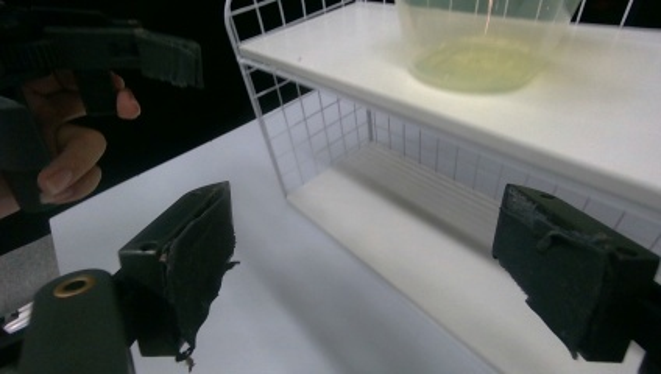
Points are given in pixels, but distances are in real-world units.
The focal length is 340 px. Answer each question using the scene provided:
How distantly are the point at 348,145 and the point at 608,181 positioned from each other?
15.25 inches

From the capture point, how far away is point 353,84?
209 mm

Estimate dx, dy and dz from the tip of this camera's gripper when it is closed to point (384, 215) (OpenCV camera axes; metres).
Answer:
(0.051, 0.026, 0.262)

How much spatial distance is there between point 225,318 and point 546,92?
0.314m

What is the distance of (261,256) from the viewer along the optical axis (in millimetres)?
376

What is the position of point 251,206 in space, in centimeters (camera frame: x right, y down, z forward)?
(-10.1, 2.6, 44.0)

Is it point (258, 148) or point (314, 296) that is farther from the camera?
point (258, 148)

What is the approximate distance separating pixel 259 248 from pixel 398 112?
0.828 feet

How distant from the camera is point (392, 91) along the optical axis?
19.5cm

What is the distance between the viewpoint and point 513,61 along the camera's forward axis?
0.544 feet

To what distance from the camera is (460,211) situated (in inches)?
14.29

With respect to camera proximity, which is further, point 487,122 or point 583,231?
point 487,122

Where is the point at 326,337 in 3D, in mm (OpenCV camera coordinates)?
(-3, 132, 296)

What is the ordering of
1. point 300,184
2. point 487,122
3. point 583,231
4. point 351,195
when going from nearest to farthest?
1. point 583,231
2. point 487,122
3. point 351,195
4. point 300,184

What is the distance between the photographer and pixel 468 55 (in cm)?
16.6

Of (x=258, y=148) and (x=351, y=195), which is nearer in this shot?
(x=351, y=195)

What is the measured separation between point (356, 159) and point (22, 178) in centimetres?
34.1

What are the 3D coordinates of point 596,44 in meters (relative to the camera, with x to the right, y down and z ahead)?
(0.163, -0.087, 0.205)

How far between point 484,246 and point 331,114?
0.351 m

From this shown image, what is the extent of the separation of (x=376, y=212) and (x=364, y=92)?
0.646 ft

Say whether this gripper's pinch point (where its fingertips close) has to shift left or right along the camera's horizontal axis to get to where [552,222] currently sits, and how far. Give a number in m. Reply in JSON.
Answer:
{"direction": "right", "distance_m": 0.040}

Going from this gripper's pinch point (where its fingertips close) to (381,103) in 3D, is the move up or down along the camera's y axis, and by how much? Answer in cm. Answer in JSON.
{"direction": "up", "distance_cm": 5.5}

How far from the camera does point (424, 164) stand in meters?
0.430

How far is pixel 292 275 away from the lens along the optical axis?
35.1cm

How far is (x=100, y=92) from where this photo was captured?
0.638 ft

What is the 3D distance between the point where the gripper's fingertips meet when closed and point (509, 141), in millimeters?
83

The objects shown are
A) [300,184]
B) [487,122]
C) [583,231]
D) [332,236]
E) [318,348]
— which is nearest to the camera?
[583,231]
